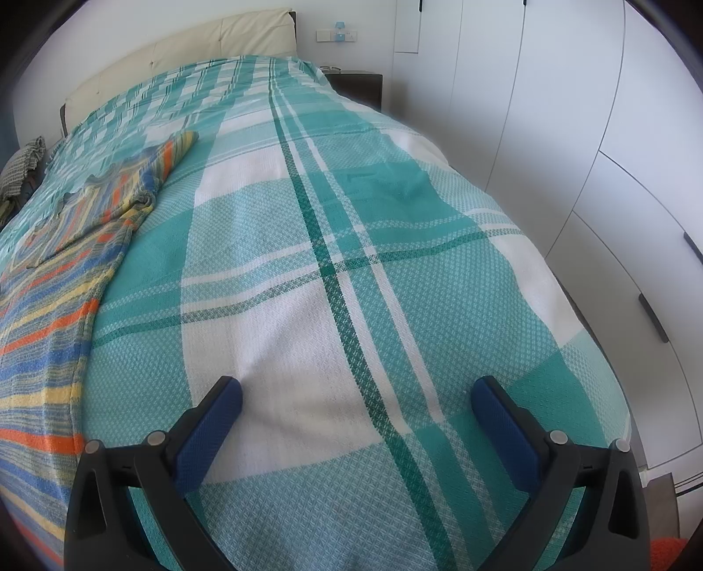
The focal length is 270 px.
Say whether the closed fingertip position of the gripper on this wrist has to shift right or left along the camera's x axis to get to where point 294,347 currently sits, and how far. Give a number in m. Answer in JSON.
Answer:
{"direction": "left", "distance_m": 0.025}

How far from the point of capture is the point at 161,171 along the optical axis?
0.201m

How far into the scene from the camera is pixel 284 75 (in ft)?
2.802

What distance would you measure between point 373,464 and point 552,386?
0.083 metres

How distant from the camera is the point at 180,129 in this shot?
0.328m

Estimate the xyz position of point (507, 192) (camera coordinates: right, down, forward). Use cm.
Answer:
(56.1, -40.0, 82.7)

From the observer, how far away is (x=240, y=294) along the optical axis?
11.8cm

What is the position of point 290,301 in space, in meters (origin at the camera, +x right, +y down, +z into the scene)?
(-0.028, 0.000, 0.115)

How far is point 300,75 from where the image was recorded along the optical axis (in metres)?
0.833

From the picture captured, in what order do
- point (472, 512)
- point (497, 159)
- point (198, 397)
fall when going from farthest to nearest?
point (497, 159), point (198, 397), point (472, 512)

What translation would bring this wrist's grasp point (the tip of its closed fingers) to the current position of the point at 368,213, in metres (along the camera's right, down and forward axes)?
(0.007, -0.087, 0.022)

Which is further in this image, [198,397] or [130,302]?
[130,302]

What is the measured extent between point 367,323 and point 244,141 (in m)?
0.244

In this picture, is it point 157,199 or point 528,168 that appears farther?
point 528,168

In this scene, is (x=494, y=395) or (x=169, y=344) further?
(x=169, y=344)

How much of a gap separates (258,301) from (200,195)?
12.5 centimetres

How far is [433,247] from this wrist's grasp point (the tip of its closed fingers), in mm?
77

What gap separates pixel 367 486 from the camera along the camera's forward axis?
0.074 m

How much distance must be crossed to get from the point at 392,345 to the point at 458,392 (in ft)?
0.106

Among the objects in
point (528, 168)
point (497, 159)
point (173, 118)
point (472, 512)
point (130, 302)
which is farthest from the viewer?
point (497, 159)

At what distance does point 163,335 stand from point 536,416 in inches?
6.59

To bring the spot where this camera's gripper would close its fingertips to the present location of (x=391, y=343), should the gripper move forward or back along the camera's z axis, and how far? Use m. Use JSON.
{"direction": "back", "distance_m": 0.025}

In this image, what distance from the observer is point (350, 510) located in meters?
0.069

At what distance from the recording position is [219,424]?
76 millimetres

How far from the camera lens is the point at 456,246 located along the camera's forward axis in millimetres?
139

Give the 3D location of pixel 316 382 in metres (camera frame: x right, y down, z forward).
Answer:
(-0.014, 0.030, 0.095)

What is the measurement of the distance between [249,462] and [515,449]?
0.286 feet
